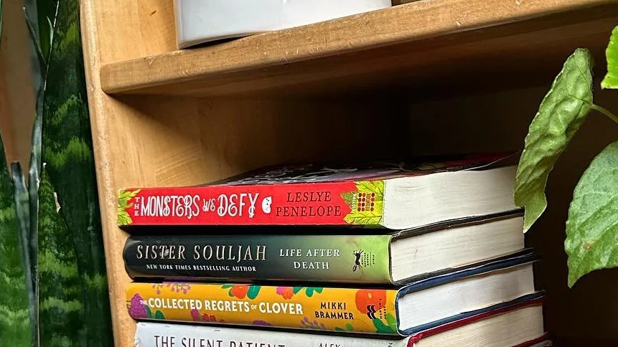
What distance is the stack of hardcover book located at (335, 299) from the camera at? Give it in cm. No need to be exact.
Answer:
About 77 cm
